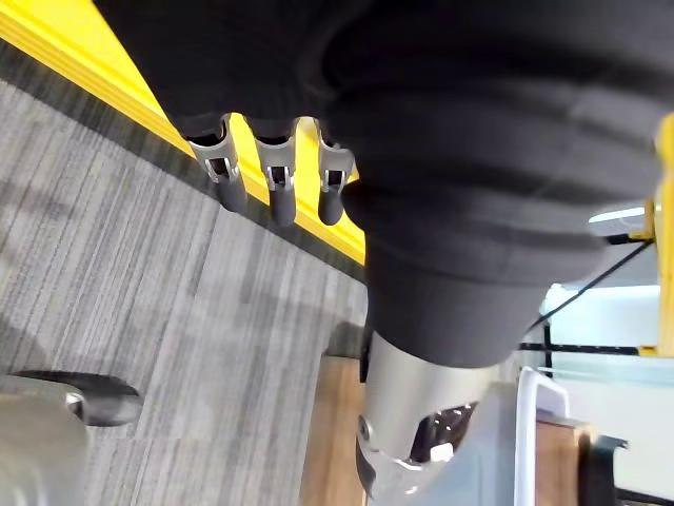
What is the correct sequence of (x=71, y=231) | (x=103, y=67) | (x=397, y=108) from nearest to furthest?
(x=397, y=108)
(x=103, y=67)
(x=71, y=231)

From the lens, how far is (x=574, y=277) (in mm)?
65

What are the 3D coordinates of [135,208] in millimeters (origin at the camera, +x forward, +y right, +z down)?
(553, -362, -96)

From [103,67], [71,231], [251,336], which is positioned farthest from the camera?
[251,336]

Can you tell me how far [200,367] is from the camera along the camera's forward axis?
1.996ft

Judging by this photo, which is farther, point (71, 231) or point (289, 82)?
point (71, 231)

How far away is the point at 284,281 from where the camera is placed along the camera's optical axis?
0.759 metres

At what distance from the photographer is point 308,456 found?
75.7cm

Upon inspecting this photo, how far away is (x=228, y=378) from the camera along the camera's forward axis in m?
0.645

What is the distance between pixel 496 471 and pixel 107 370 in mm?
640

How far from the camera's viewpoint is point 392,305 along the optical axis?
78 mm

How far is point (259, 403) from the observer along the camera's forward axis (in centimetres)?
68.8

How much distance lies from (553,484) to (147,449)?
0.640 meters

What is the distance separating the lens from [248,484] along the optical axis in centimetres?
65.7

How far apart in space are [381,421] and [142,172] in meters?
0.634

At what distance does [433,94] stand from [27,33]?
49.6 centimetres

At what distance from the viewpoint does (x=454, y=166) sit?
5.4 centimetres

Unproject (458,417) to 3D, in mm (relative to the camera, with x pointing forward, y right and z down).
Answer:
(85, 31, 41)

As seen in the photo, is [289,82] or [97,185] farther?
[97,185]

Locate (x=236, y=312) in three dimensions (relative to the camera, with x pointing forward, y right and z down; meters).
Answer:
(0.668, -0.227, 0.103)

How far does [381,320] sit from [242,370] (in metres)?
0.660

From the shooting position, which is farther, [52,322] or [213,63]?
[52,322]

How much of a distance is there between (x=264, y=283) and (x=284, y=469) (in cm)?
42.0
